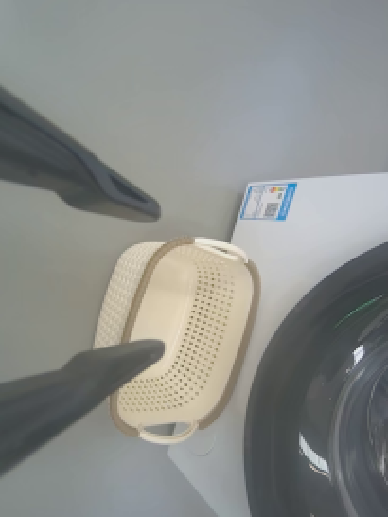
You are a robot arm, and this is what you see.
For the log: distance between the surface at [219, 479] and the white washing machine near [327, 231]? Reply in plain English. Measured point to point, the surface at [219, 479] and the white washing machine near [327, 231] are 43.0 cm apart.
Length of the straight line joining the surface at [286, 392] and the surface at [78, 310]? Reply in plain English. The actual distance between the surface at [286, 392] and the surface at [78, 310] is close to 31.0 cm.
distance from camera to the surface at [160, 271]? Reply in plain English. The camera is separated from the surface at [160, 271] by 51.6 cm.
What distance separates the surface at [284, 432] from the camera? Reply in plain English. The depth of the surface at [284, 432] is 34.3 cm.
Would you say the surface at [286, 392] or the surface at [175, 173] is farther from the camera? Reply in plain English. Between the surface at [286, 392] and the surface at [175, 173], the object deeper in the scene is the surface at [175, 173].
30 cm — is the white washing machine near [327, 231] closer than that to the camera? No.
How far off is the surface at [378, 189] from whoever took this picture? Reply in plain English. The range from the camera to the surface at [378, 189] is 37.6 cm.
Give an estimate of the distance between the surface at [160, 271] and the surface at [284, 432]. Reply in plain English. The actual distance between the surface at [160, 271] and the surface at [284, 432] is close to 30.7 cm.
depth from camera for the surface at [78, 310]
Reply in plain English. From the lens, the surface at [78, 310] is about 43.6 cm away.
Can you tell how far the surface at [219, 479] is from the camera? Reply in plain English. The image puts the surface at [219, 479] at a depth of 45.3 cm.
